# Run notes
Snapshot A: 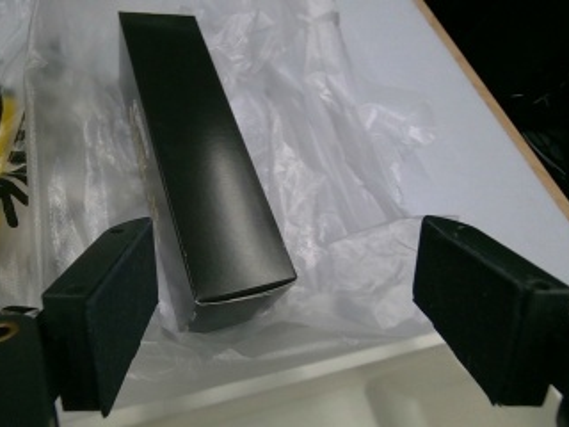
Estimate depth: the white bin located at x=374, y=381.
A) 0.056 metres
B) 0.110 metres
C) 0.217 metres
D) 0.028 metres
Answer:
C
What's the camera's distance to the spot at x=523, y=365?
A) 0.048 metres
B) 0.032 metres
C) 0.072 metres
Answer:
C
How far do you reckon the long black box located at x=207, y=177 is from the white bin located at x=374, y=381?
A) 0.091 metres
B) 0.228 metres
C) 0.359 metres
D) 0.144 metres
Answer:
D
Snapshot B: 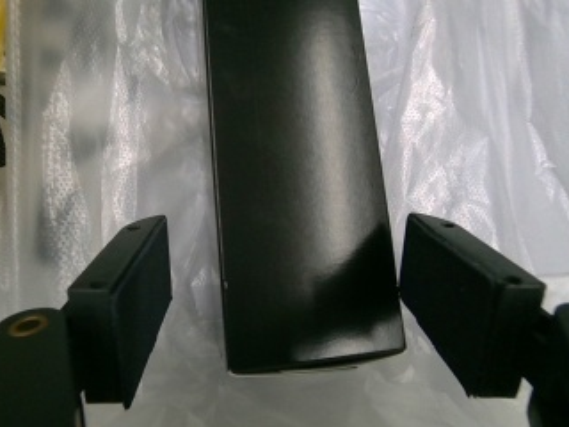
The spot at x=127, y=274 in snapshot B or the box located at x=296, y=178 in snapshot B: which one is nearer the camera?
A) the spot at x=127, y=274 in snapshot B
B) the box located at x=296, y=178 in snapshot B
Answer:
A
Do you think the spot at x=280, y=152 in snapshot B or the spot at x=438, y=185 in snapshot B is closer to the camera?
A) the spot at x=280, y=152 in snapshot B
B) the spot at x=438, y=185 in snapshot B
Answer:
A
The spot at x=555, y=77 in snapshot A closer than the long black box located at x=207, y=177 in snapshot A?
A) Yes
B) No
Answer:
B
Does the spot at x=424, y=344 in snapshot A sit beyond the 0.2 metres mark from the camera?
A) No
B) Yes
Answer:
A
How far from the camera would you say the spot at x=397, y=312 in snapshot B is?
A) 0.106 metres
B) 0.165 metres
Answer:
A
